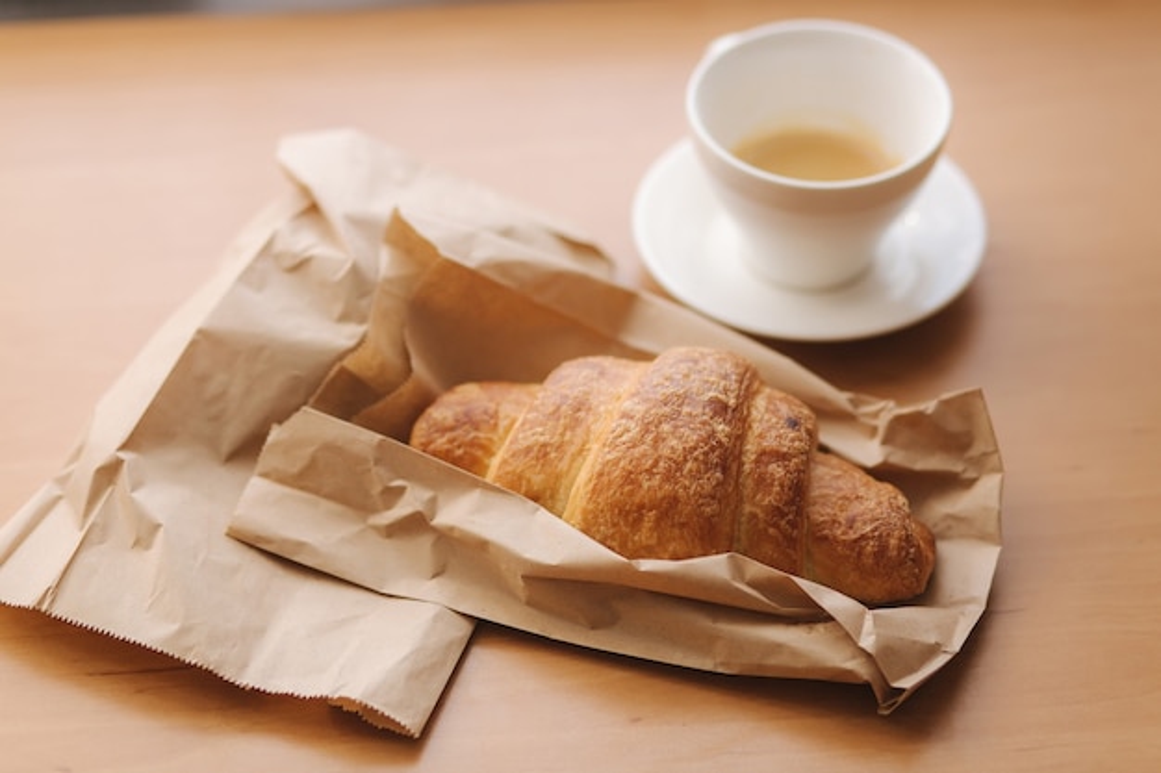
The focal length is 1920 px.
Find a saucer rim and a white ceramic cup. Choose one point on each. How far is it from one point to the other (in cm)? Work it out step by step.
Saucer rim: pixel (833, 330), depth: about 66.8 cm
White ceramic cup: pixel (828, 102), depth: about 70.6 cm
Gap in the image plane: about 8.5 cm
Depth gap = 70.6 - 66.8 = 3.8 cm
Distance = sqrt(gap in the image plane^2 + depth gap^2) = sqrt(8.5^2 + 3.8^2) = 9.3 cm
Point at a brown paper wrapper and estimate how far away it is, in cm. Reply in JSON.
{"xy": [553, 564], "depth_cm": 58.0}
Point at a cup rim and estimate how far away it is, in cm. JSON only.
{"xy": [815, 26], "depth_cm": 69.7}
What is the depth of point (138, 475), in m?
0.605
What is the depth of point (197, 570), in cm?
59.2
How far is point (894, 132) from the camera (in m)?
0.693
